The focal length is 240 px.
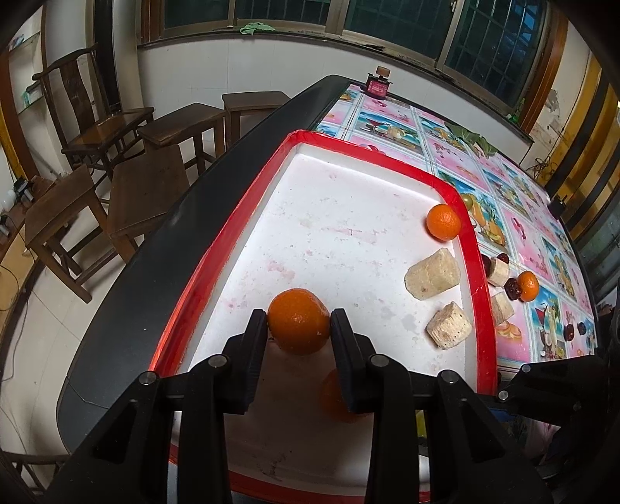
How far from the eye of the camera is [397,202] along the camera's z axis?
0.234 metres

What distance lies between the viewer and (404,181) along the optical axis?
0.249 metres

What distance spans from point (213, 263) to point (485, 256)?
0.246 metres

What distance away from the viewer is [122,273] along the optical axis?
147 mm

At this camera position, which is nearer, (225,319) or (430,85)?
(225,319)

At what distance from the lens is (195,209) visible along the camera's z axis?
0.192 metres

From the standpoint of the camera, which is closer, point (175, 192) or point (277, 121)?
point (277, 121)

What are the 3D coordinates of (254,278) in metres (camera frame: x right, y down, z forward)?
(-0.030, 0.016, 0.160)

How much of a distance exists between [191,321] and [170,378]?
51 mm

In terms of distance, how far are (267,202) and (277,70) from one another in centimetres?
135.4

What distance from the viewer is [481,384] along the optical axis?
0.374 feet

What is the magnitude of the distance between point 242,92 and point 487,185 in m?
1.343

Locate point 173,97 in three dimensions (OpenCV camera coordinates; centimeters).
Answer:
(-91.5, -114.3, 129.5)

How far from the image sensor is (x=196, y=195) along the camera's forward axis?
0.203m

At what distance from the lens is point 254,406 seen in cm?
11.2

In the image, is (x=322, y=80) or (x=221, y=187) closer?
(x=221, y=187)

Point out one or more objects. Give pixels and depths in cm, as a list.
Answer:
- red-rimmed white tray (217, 248): 14.0 cm
- round orange mandarin (298, 327): 11.0 cm

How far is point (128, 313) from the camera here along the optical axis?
0.431ft
